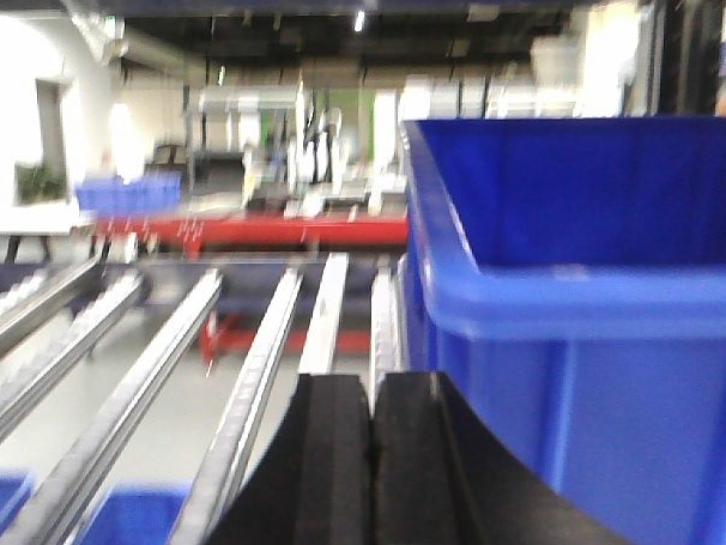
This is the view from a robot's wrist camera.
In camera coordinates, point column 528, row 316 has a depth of 0.20 meters.
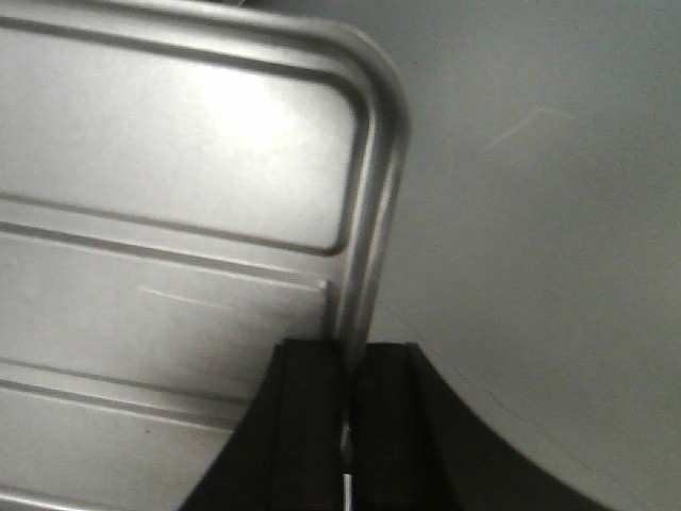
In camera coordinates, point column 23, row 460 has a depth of 0.14 meters.
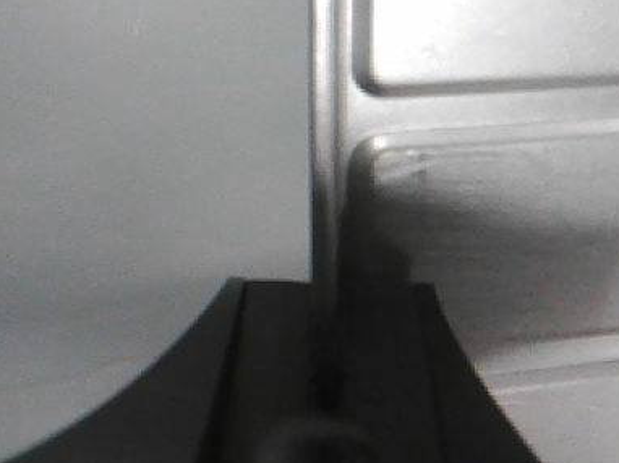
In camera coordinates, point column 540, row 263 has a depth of 0.14 meters.
